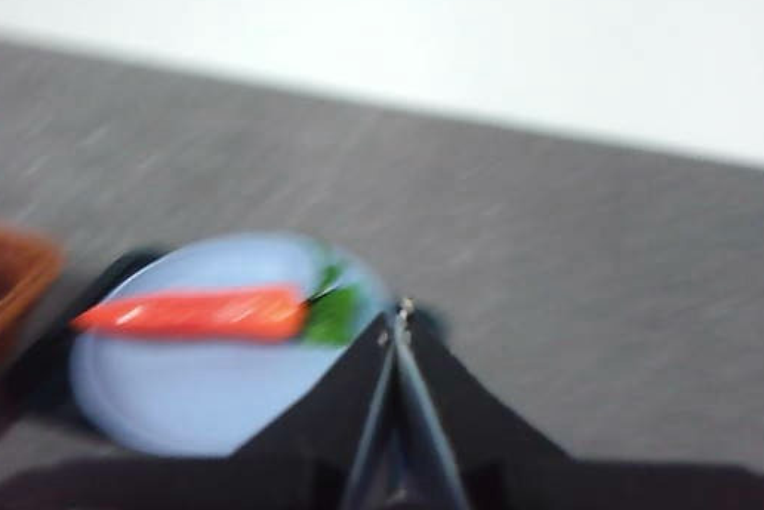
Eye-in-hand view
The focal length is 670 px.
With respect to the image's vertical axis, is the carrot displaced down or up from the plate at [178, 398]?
up
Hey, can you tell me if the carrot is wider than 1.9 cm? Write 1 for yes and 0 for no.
1
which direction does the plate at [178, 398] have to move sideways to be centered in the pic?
right
